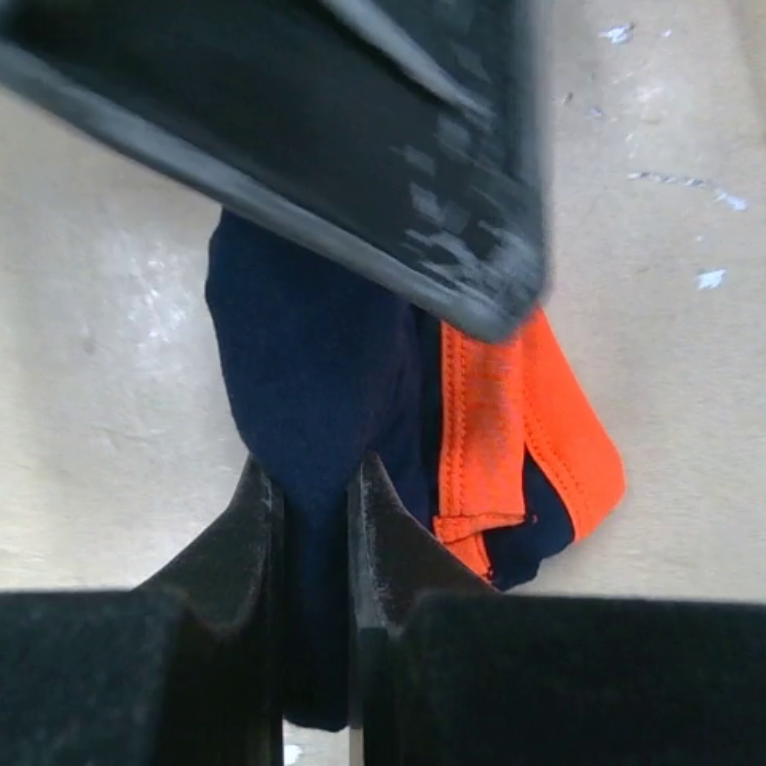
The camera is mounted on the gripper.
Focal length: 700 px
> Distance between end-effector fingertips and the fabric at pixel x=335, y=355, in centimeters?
I estimate 3.2 centimeters.
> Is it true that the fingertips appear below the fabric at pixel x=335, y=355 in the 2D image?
Yes.
